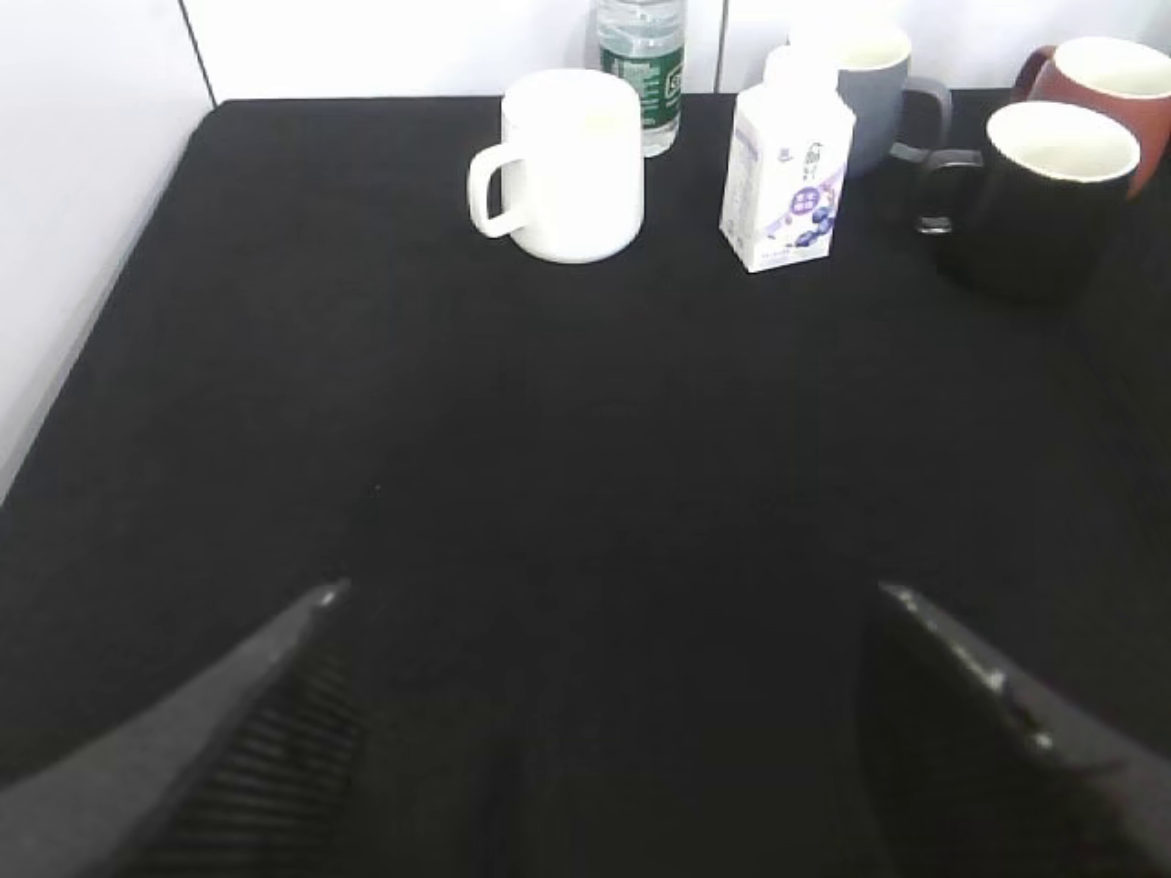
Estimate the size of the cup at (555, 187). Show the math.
Physical size ≈ 10.8 cm
Opposite edges: (555, 70), (555, 260)
Apparent size = 260 - 70 = 190 px
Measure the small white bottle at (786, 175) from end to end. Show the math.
Physical size ≈ 11.7 cm
Opposite edges: (774, 265), (803, 51)
Apparent size = √((803 - 774)² + (265 - 51)²) = 216 px
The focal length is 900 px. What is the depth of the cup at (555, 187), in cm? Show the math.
Distance = focal length · physical size / apparent size = 900 · 10.8 / 190 = 51.2 cm
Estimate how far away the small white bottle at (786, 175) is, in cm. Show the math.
Distance = focal length · physical size / apparent size = 900 · 11.7 / 216 = 48.8 cm
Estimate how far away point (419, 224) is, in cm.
56.9
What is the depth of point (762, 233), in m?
0.512
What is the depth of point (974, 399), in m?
0.459
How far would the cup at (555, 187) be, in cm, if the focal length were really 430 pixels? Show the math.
Distance = focal length · physical size / apparent size = 430 · 10.8 / 190 = 24.4 cm
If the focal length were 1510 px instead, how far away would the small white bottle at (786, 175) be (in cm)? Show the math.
Distance = focal length · physical size / apparent size = 1510 · 11.7 / 216 = 81.8 cm
